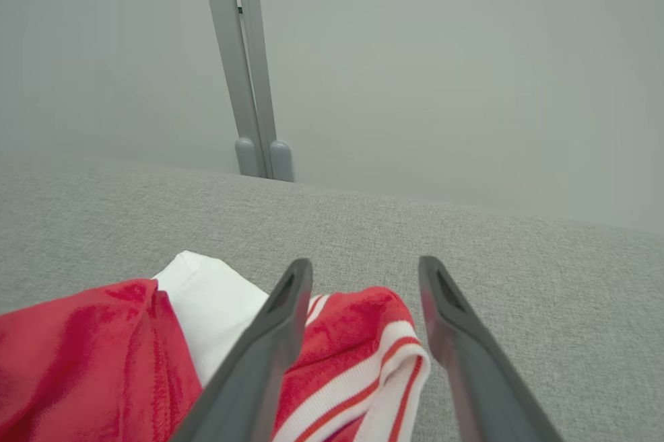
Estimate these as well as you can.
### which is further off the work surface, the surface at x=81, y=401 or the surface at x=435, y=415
the surface at x=81, y=401

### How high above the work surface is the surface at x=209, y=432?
109 mm

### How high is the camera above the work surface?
175 mm

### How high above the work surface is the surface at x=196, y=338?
0 mm

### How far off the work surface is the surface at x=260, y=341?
103 mm

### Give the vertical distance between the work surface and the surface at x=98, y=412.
26 mm

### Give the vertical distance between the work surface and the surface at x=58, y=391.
27 mm

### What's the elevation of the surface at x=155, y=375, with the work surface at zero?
24 mm

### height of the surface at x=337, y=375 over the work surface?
38 mm

